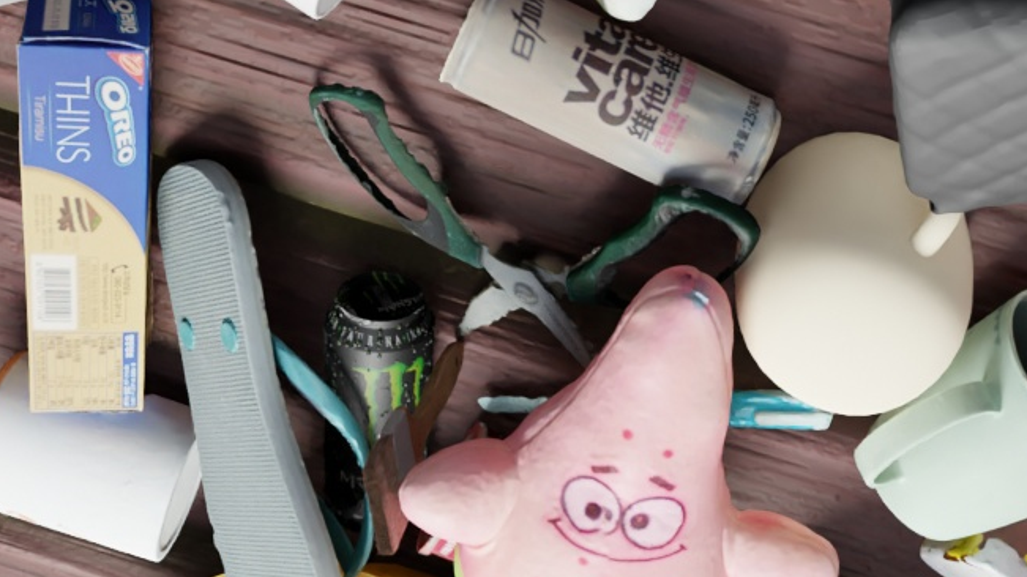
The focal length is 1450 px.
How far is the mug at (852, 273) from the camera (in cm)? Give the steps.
Edges: (852, 132), (852, 416)
Actual size ≈ 11.7 cm
Size in the image = 416 - 132 = 284 px
Distance from the camera = focal length × actual size / size in the image = 1450 × 11.7 / 284 = 59.7 cm
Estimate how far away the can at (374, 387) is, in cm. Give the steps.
Edges: (355, 274), (355, 529)
Actual size ≈ 12.6 cm
Size in the image = 529 - 274 = 255 px
Distance from the camera = focal length × actual size / size in the image = 1450 × 12.6 / 255 = 71.6 cm
